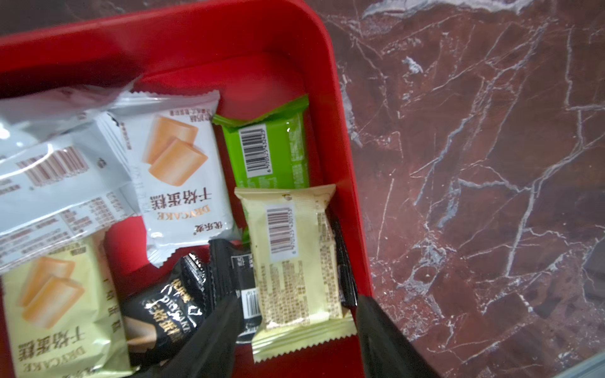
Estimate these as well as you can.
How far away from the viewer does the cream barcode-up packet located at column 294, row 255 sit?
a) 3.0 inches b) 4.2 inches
b) 4.2 inches
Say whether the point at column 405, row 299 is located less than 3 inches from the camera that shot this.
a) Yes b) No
b) No
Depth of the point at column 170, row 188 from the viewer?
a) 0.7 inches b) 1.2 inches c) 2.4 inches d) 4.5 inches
d) 4.5 inches
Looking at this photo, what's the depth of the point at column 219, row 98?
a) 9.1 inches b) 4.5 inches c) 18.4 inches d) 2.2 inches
b) 4.5 inches
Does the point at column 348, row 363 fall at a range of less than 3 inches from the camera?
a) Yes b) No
b) No
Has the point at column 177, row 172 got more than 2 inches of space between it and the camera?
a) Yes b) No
a) Yes
